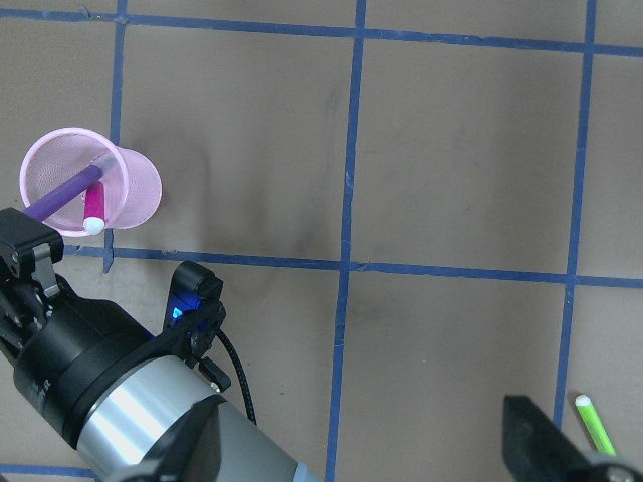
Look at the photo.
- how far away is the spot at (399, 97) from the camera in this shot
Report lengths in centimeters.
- 48.2 centimeters
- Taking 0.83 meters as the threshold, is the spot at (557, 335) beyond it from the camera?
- no
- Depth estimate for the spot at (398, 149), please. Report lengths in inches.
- 19.1 inches
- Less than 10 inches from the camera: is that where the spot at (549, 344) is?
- no
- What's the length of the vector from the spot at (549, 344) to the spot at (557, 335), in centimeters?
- 1.3 centimeters
